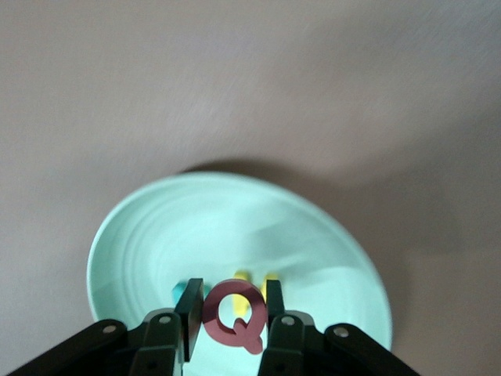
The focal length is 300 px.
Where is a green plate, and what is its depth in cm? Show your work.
Position in the image: (206, 225)
Endpoints: (92, 244), (372, 266)
Span in the image = √((372 − 92)² + (266 − 244)²) = 281 px
Actual span ≈ 17.1 cm
Depth = focal length × actual span / span in the image = 300 × 17.1 / 281 = 18.3 cm
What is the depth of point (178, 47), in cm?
17.0
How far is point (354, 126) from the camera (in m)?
0.16
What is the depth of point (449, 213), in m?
0.17
